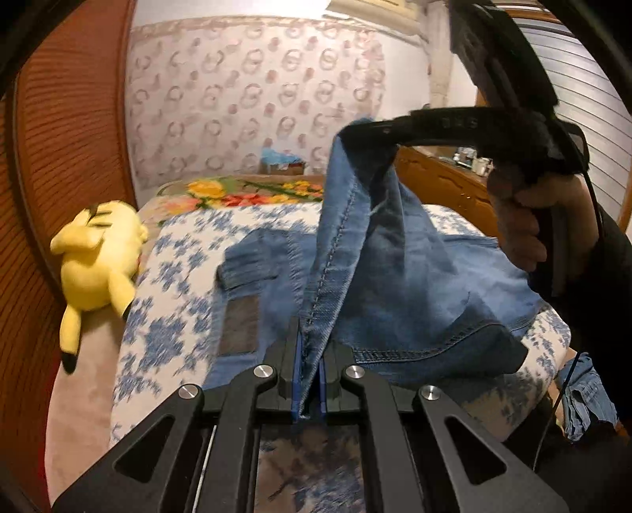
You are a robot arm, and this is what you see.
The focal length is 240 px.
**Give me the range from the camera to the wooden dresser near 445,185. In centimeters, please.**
147

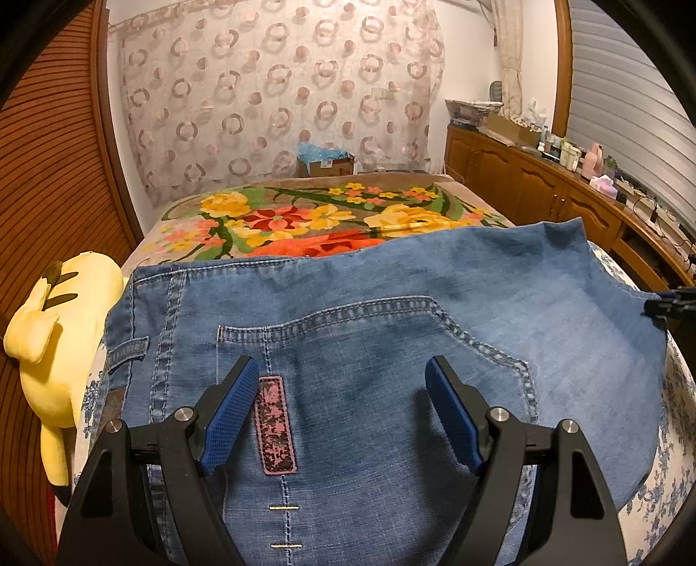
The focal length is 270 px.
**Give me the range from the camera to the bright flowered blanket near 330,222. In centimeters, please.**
82

